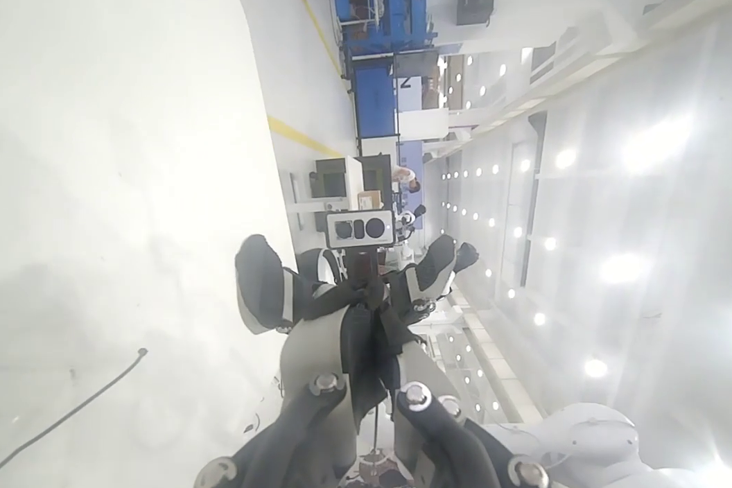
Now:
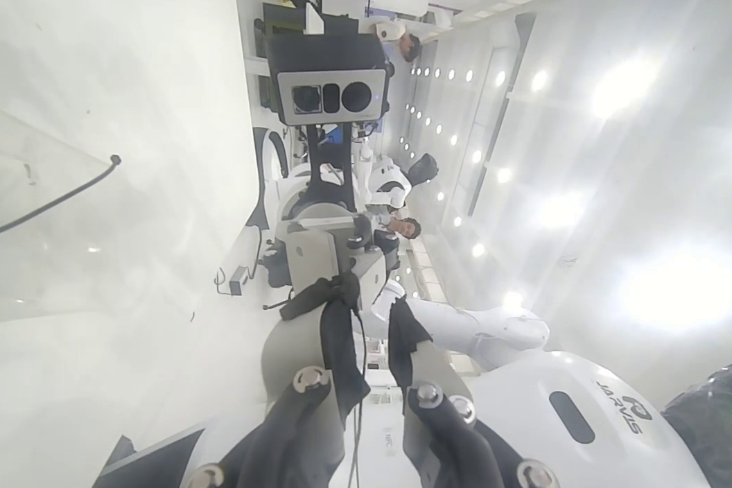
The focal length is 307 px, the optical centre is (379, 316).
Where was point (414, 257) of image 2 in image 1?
[471, 334]
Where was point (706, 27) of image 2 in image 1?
[728, 79]
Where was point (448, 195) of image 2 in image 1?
[496, 270]
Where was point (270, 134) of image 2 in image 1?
[324, 252]
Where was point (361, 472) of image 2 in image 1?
out of view
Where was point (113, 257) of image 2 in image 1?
[148, 427]
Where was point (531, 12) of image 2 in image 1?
[541, 111]
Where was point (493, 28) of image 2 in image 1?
[509, 130]
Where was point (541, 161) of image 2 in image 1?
[586, 225]
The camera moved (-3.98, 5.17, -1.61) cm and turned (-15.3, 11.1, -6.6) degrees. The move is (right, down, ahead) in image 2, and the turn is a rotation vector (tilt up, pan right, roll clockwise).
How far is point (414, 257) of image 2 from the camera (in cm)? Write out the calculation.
In image 1: (471, 334)
Lens distortion: small
Corrected for the turn = (471, 334) rotated by (15.3, -11.1, 6.6) degrees = (412, 259)
Disparity in x = 412 - 414 = -2 px, too small to triangulate
Depth by eye ≈ 636.1 cm
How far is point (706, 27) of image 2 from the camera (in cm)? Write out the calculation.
In image 1: (728, 79)
Lens distortion: small
Corrected for the turn = (728, 79) rotated by (15.3, -11.1, 6.6) degrees = (703, 32)
Disparity in y = 32 - 27 = 5 px, too small to triangulate
Depth by eye ≈ 300.2 cm
